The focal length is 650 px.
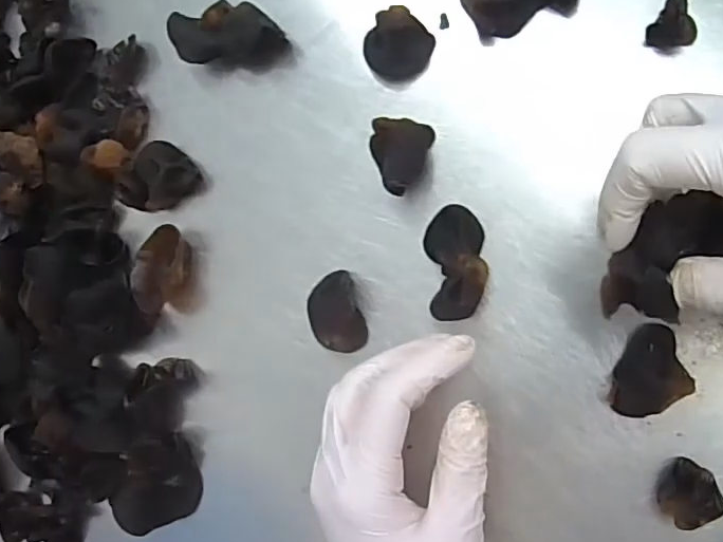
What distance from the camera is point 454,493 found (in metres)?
0.23

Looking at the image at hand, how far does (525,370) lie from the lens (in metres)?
0.28

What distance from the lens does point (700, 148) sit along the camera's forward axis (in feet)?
0.55

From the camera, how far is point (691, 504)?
0.777 feet

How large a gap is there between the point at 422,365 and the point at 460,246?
62mm

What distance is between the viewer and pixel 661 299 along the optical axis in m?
0.20

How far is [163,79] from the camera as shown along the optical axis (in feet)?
1.15

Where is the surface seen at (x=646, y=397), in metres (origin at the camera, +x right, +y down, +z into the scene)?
(0.121, 0.051, 0.253)

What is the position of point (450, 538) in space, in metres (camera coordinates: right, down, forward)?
(0.033, 0.098, 0.224)

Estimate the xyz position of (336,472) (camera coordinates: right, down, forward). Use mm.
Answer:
(-10, 76, 238)

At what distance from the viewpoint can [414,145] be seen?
0.960 feet

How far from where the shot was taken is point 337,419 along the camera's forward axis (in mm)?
250

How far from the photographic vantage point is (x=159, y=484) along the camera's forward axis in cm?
30.9
